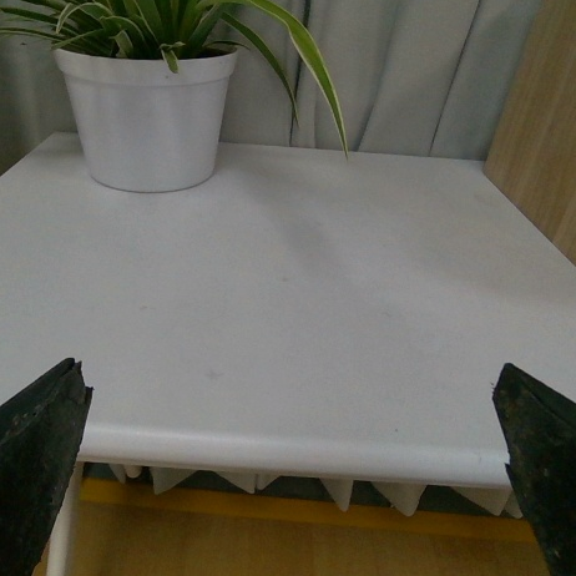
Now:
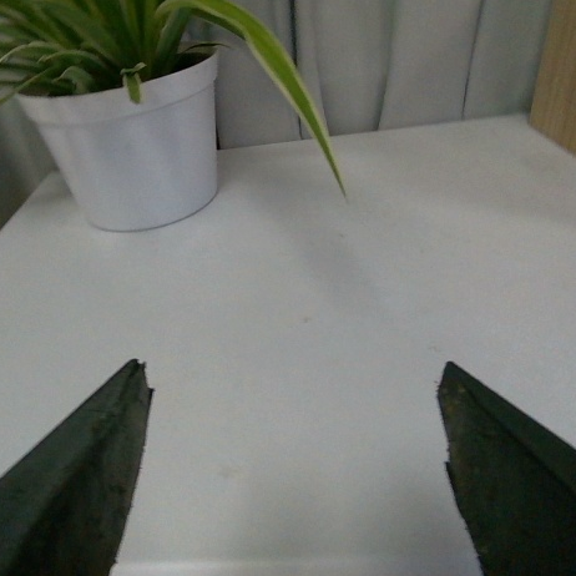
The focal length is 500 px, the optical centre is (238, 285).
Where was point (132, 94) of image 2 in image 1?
[170, 64]
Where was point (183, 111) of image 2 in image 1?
[202, 93]
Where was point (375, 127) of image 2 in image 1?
[355, 149]
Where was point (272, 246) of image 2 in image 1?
[258, 223]
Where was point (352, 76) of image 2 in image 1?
[343, 100]
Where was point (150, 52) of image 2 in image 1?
[183, 37]
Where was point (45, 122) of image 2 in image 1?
[79, 77]
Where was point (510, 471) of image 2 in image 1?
on the gripper
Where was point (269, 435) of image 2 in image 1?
[248, 354]
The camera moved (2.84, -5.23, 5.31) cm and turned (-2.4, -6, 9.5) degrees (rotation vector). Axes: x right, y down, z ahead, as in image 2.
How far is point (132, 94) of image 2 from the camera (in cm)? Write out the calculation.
Same point in image 1: (170, 64)
Lens distortion: small
With the camera's turn undone = (170, 64) rotated by (2.4, 6, -9.5) degrees = (184, 52)
Parallax in x = 184 - 132 = 52 px
Pixels from centre = 184 - 238 = -54 px
Depth = (focal length * move right - pixels from centre * move ahead) / parallax = (500 * 2.84 - (-54) * 5.31) / 52 = (1420 - (-286.74)) / 52 = 1706.74 / 52 = 32.8 cm
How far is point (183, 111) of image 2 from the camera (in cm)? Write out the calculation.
Same point in image 1: (202, 93)
Lens distortion: small
With the camera's turn undone = (202, 93) rotated by (2.4, 6, -9.5) degrees = (221, 74)
Parallax in x = 221 - 183 = 38 px
Pixels from centre = 221 - 238 = -17 px
Depth = (focal length * move right - pixels from centre * move ahead) / parallax = (500 * 2.84 - (-17) * 5.31) / 38 = (1420 - (-90.27)) / 38 = 1510.27 / 38 = 39.7 cm
